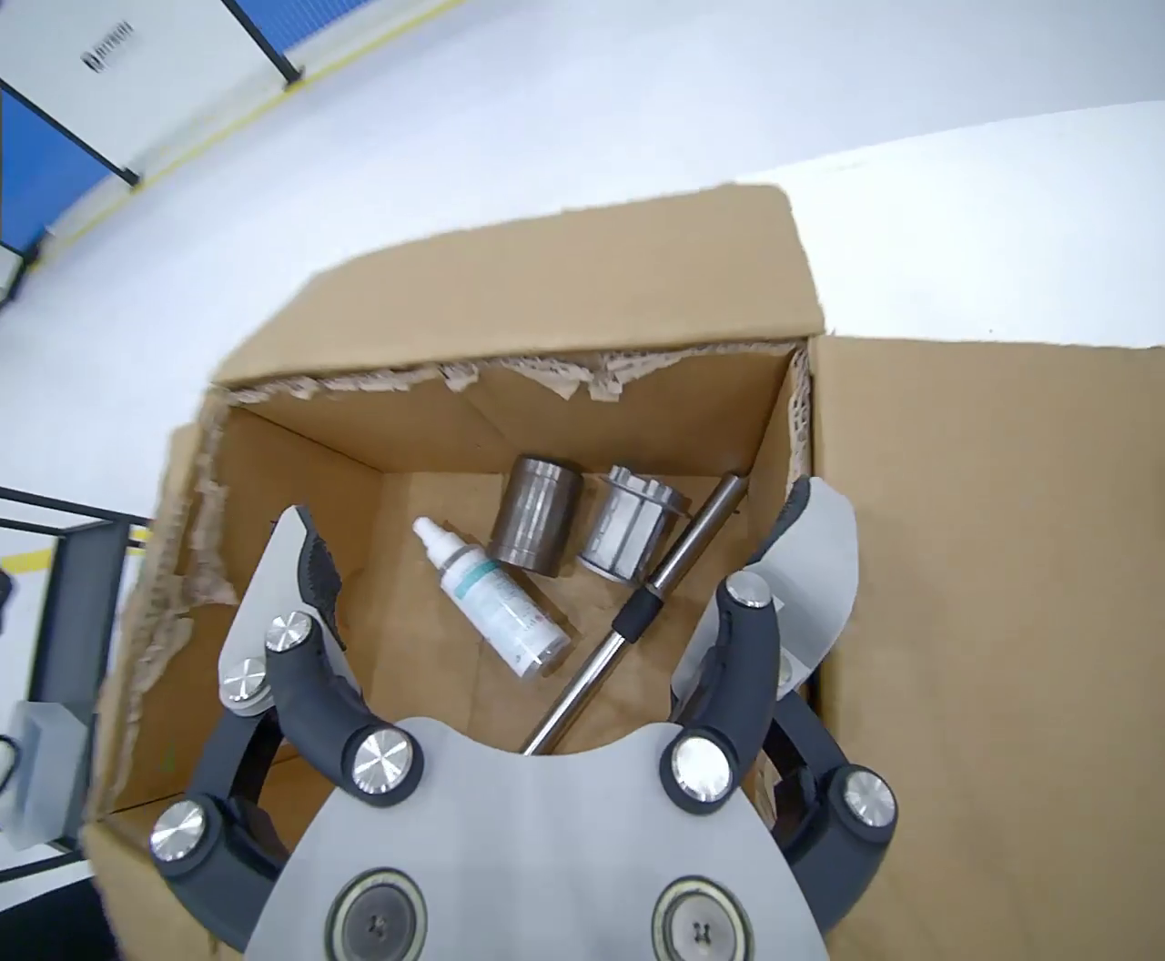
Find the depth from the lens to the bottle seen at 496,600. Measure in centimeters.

27.3 centimeters

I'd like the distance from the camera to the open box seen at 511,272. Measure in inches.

8.0 inches

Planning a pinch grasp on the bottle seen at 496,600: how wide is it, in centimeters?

3.7 centimeters

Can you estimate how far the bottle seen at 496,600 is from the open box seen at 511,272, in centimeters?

18.8 centimeters

